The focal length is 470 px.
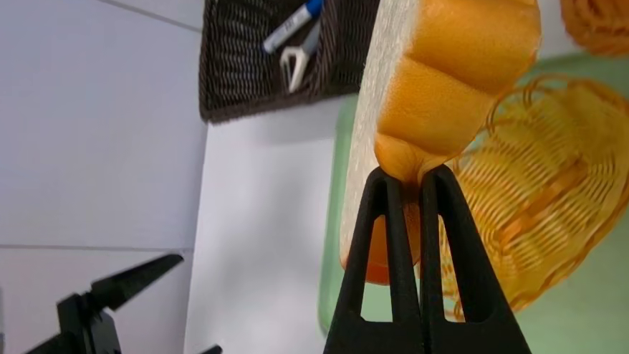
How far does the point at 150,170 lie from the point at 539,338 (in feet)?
2.35

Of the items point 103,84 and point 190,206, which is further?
point 190,206

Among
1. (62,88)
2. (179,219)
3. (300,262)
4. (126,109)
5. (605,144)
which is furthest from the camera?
(179,219)

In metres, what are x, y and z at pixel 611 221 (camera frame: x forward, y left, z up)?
(0.268, -0.184, -0.027)

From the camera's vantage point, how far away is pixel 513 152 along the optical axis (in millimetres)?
308

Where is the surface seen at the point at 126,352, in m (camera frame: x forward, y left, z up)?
(0.847, 0.330, -0.311)

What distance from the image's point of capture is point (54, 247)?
77.5 cm

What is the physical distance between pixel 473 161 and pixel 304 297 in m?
0.31

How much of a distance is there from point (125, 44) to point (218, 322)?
48.6cm

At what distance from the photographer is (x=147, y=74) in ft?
2.76

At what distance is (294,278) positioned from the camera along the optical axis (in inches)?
22.84

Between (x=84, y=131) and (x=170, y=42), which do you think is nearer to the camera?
(x=84, y=131)

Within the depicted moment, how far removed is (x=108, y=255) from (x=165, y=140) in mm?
219

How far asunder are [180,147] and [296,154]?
13.70 inches

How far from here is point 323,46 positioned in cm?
41.9

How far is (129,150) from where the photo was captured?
0.83 m

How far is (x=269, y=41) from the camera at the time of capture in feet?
2.14

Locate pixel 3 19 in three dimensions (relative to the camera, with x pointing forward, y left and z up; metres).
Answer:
(0.725, 0.443, 0.225)

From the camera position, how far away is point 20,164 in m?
0.74

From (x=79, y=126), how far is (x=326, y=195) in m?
0.47

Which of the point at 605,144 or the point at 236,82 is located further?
the point at 236,82

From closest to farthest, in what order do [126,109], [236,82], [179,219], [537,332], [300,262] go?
[537,332] < [300,262] < [236,82] < [126,109] < [179,219]

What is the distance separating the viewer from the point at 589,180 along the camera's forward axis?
0.911 feet
